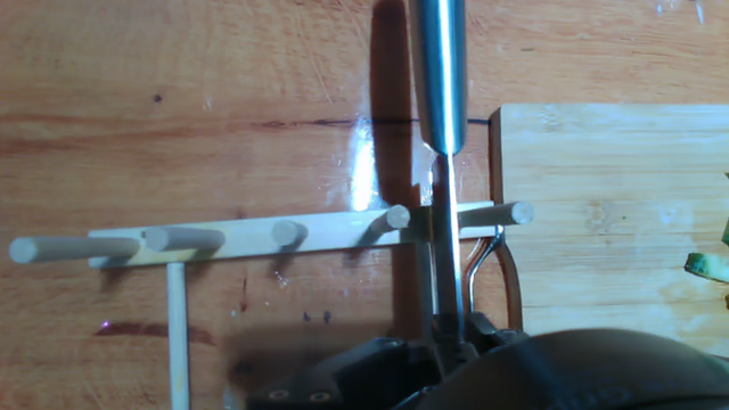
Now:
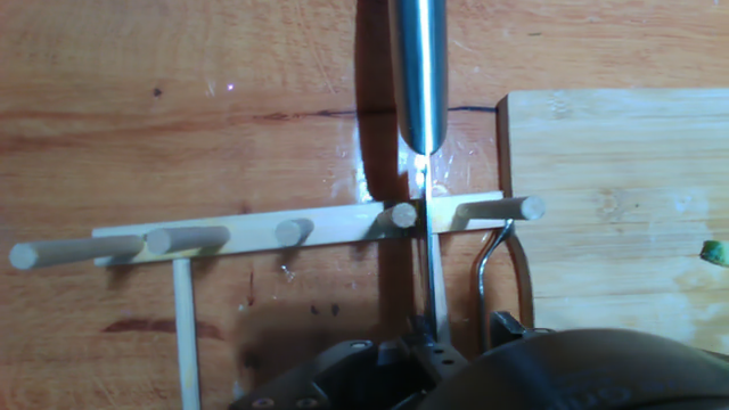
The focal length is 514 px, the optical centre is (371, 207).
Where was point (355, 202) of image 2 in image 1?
[349, 209]
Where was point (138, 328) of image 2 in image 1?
[130, 331]
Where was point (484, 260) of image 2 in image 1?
[475, 269]
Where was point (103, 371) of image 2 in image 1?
[93, 374]
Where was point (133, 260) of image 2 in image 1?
[128, 262]
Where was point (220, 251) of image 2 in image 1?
[215, 255]
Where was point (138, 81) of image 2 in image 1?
[138, 87]
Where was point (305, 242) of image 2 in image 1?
[300, 247]
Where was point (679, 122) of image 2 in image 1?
[666, 137]
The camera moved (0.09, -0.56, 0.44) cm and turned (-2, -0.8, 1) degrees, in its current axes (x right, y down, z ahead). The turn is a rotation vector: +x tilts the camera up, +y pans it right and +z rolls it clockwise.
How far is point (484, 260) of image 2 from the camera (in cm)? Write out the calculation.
Same point in image 1: (475, 269)
Lens distortion: small
Without the rotation = (475, 269) rotated by (2, 0.8, -1) degrees = (483, 249)
Disparity in y = 249 − 260 = -11 px
Pixels from centre = 249 − 207 = 42 px
Depth = (focal length × move down − pixels from centre × move ahead) / disparity = (514 × (-0.56) − 42 × 0.44) / (-11) = (-287.84 − 18.48) / (-11) = -306.32 / (-11) = 27.8 cm
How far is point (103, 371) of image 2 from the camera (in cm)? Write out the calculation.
Same point in image 1: (93, 374)
Lens distortion: small
Without the rotation = (93, 374) rotated by (2, 0.8, -1) degrees = (108, 358)
Disparity in y = 358 − 371 = -13 px
Pixels from centre = 358 − 207 = 151 px
Depth = (focal length × move down − pixels from centre × move ahead) / disparity = (514 × (-0.56) − 151 × 0.44) / (-13) = (-287.84 − 66.44) / (-13) = -354.28 / (-13) = 27.3 cm
